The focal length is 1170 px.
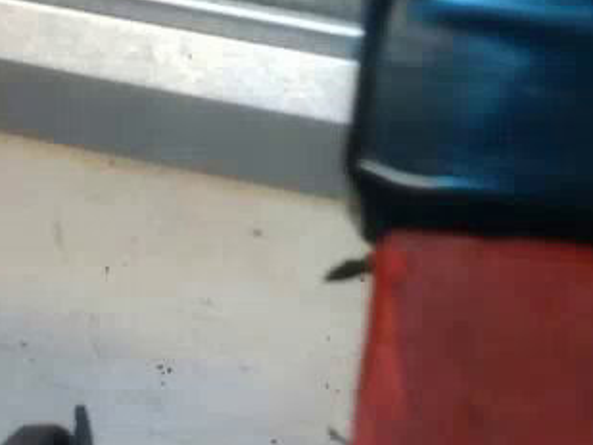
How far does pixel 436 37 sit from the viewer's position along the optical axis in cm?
9.4

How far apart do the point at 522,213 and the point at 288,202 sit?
0.165 m

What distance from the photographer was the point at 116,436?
0.794ft

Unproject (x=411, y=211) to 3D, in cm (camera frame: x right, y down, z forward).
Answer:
(0.9, -0.1, 9.1)

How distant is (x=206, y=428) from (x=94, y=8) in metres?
0.088

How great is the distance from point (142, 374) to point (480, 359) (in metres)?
0.165

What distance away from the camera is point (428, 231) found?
9.2 centimetres

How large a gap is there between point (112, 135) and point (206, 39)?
0.109 feet

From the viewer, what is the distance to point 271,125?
210 mm

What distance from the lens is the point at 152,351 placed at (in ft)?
0.809

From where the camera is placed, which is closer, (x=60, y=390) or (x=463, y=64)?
(x=463, y=64)

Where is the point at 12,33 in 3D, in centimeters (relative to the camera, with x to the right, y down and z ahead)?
(-5.1, -3.4, 21.3)

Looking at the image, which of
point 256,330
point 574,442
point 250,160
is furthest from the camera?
point 256,330

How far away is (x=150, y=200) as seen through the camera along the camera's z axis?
257 millimetres

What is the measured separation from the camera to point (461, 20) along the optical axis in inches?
3.72

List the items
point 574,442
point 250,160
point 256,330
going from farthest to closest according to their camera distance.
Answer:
point 256,330 > point 250,160 > point 574,442

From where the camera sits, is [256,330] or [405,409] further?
[256,330]

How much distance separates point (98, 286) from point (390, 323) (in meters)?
0.170

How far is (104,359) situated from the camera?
24.7 centimetres

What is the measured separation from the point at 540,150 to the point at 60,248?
0.592ft

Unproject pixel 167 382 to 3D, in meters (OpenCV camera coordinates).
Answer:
(-0.027, 0.034, 0.244)

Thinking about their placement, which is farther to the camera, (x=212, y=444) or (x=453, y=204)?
(x=212, y=444)

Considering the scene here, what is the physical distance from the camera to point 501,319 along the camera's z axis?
0.292 feet
